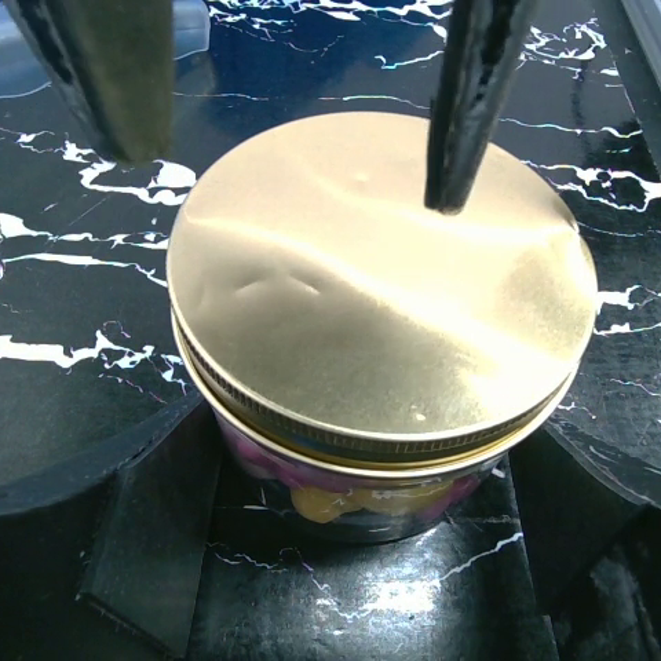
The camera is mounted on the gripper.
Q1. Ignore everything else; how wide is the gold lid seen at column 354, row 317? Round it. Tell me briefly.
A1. 8 cm

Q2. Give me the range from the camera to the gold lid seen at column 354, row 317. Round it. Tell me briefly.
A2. The gold lid seen at column 354, row 317 sits about 9 cm away.

